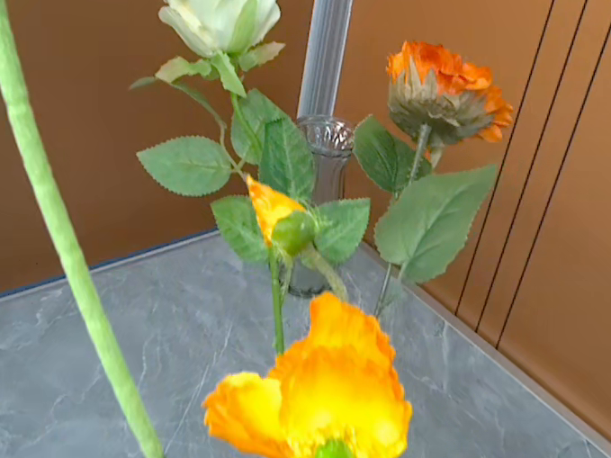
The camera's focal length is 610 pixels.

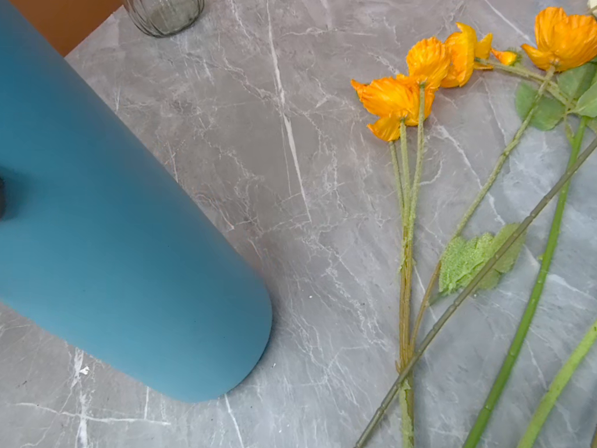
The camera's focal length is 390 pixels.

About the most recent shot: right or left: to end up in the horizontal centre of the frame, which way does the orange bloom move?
left
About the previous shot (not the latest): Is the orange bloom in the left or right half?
right
